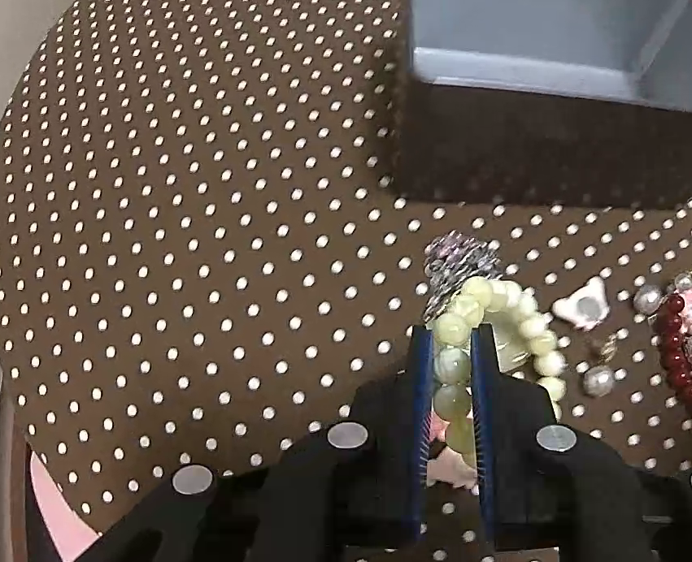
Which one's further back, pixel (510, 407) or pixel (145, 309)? pixel (145, 309)
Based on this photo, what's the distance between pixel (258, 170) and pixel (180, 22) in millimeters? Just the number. 125
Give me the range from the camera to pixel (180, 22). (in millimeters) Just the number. 255
